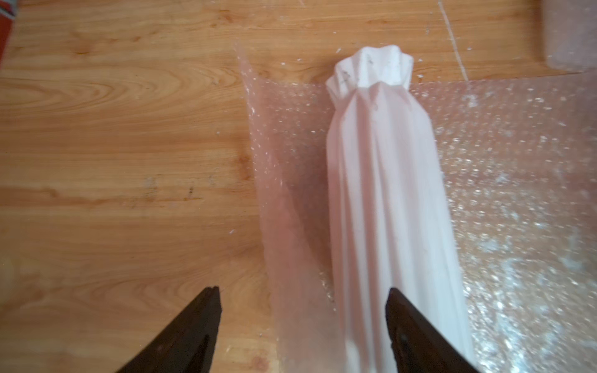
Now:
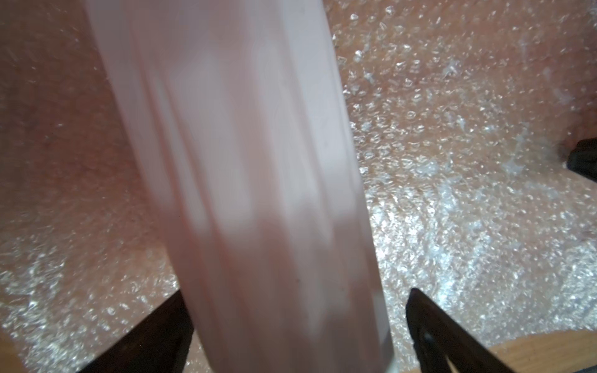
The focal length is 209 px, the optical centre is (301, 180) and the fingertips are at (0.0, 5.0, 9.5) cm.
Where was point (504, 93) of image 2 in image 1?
[548, 201]
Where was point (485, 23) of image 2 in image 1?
[524, 155]
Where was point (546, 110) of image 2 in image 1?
[592, 220]
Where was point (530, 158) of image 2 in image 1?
[586, 257]
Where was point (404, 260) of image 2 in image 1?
[475, 323]
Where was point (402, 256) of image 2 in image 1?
[473, 319]
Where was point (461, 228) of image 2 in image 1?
[529, 308]
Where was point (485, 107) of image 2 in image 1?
[534, 208]
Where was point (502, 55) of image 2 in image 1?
[542, 176]
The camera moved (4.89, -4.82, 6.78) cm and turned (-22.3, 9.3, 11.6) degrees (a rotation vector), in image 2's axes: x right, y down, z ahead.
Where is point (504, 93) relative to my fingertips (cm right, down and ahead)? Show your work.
Same point in image 1: (548, 201)
Lens distortion: small
With the camera's turn undone = (548, 201) rotated by (22.3, -9.3, -11.6) degrees = (486, 77)
Disparity in x = 486 - 504 = -18 px
Pixels from centre = 486 - 301 = 185 px
Depth = (focal length * move right - pixels from centre * move ahead) / disparity = (209 * 4.89 - 185 * 6.78) / (-18) = (1022.01 - 1254.3) / (-18) = -232.29 / (-18) = 12.9 cm
Right of the camera ≈ 12.6 cm
Down from the camera ≈ -5.0 cm
Offset = (right, down, depth) - fingertips = (12.6, -5.0, 12.9) - (0.0, 5.0, 9.5) = (12.6, -10.0, 3.4) cm
Would the fingertips close on that exact spot? no
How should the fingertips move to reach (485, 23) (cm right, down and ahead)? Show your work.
Same point in image 1: (524, 155)
Lens distortion: small
With the camera's turn undone = (524, 155) rotated by (22.3, -9.3, -11.6) degrees = (473, 31)
Disparity in x = 473 - 485 = -12 px
Pixels from centre = 473 - 301 = 172 px
Depth = (focal length * move right - pixels from centre * move ahead) / disparity = (209 * 4.89 - 172 * 6.78) / (-12) = (1022.01 - 1166.16) / (-12) = -144.15 / (-12) = 12.0 cm
Right of the camera ≈ 10.7 cm
Down from the camera ≈ -8.5 cm
Offset = (right, down, depth) - fingertips = (10.7, -8.5, 12.0) - (0.0, 5.0, 9.5) = (10.7, -13.5, 2.5) cm
Would the fingertips close on that exact spot? no
